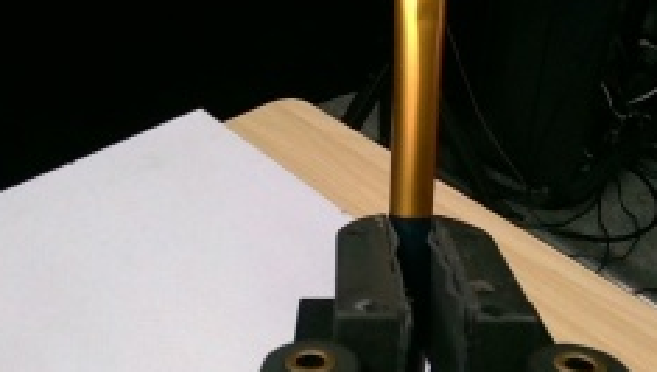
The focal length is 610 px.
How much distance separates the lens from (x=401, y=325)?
72mm

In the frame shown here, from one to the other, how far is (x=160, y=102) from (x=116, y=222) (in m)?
0.47

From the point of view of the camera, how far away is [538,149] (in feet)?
4.46

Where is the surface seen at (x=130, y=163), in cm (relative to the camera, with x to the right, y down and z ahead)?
(-16.0, -1.8, 49.9)

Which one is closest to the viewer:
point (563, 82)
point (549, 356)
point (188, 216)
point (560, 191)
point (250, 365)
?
point (549, 356)

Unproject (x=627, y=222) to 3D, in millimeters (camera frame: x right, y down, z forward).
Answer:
(692, 84, 1376)

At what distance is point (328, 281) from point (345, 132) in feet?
0.67

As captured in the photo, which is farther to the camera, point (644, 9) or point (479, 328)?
point (644, 9)

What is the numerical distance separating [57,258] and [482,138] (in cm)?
116.4

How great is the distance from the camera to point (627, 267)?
4.168ft

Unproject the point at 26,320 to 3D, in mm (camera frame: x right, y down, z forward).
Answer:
(-185, 83, 375)

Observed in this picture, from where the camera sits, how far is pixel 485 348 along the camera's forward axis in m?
0.07

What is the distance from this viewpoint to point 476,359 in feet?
0.23

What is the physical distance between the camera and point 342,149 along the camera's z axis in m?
0.53

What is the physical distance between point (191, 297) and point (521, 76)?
3.613 feet

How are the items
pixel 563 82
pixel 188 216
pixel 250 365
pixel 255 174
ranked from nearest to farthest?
pixel 250 365 < pixel 188 216 < pixel 255 174 < pixel 563 82

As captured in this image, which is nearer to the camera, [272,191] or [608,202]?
[272,191]

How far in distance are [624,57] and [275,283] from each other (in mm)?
1231

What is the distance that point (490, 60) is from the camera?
1340mm

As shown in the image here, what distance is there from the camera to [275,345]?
0.34 metres

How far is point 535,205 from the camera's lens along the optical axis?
4.634 feet

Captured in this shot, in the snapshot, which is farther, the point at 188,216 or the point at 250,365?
the point at 188,216

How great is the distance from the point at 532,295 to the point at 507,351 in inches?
13.33
